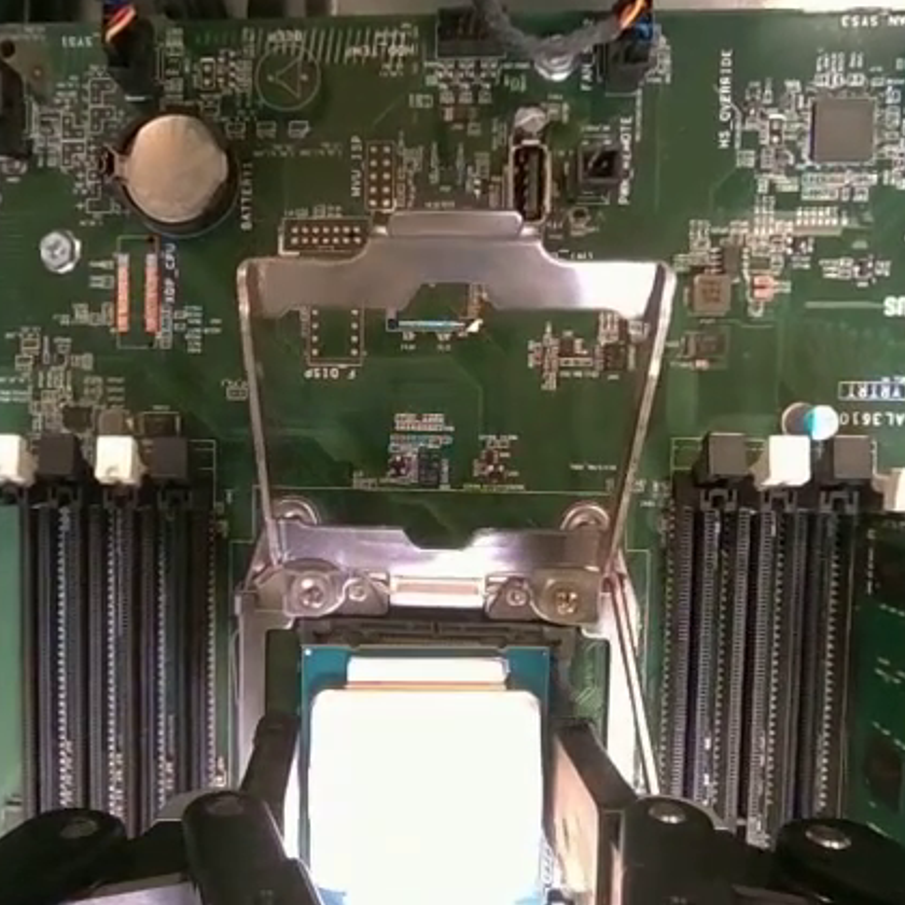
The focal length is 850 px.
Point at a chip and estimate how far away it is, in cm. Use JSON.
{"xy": [841, 119], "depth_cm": 15.3}
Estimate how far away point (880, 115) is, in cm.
15.3
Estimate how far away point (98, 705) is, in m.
0.166
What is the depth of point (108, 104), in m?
0.163
